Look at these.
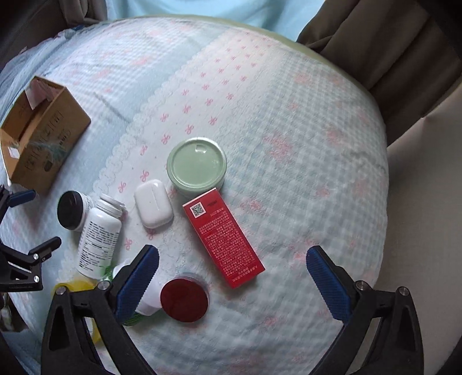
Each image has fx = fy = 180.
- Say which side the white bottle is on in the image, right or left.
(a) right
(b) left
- b
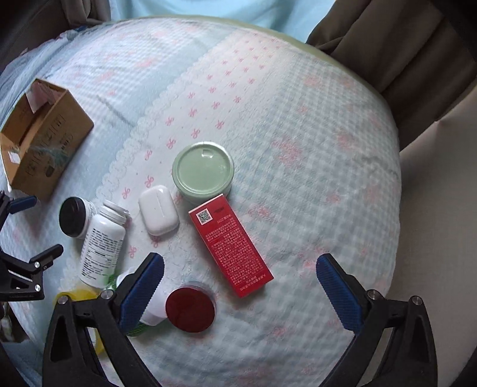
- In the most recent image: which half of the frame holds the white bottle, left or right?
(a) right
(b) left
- b
